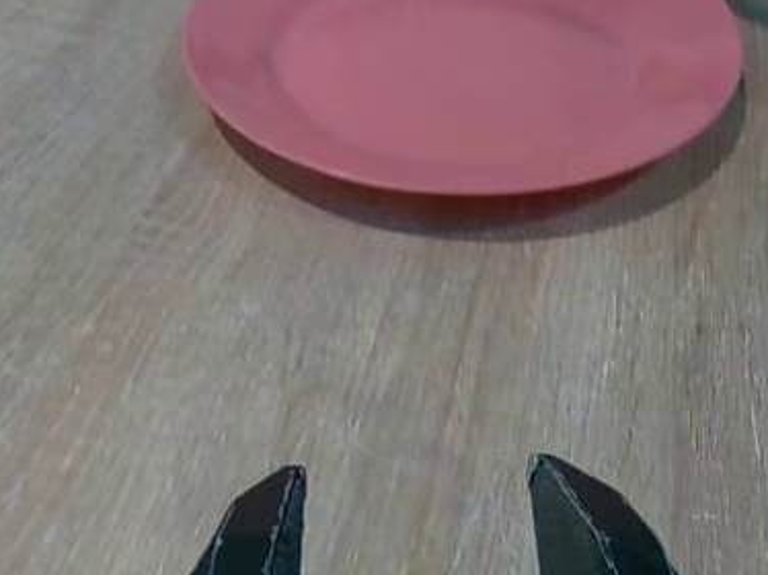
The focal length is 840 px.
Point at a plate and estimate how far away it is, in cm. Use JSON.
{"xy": [471, 48], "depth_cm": 34.8}
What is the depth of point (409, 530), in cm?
21.3
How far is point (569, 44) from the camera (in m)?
0.347
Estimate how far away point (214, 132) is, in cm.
32.4
